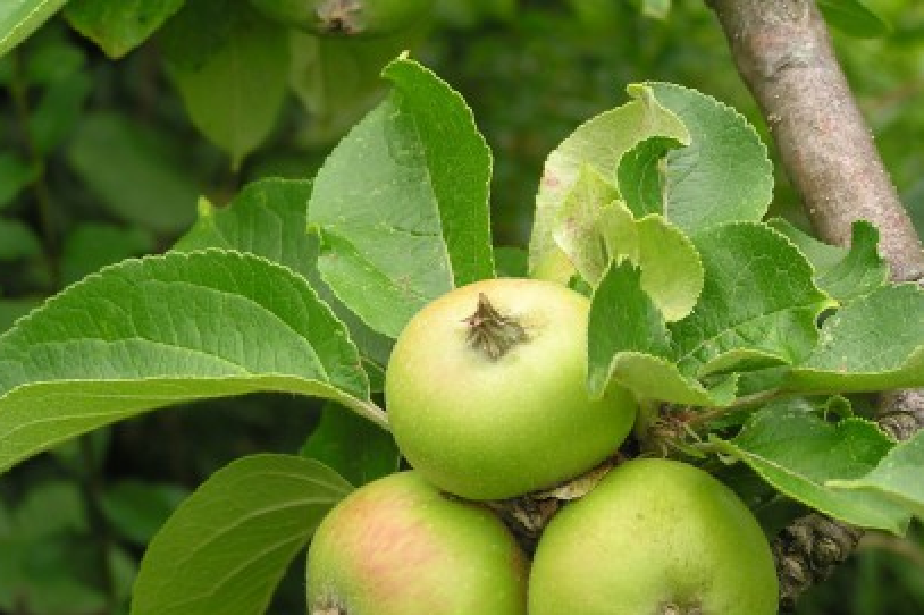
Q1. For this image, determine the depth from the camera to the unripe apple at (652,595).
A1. 456 mm

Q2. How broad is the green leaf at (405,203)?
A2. 37 mm

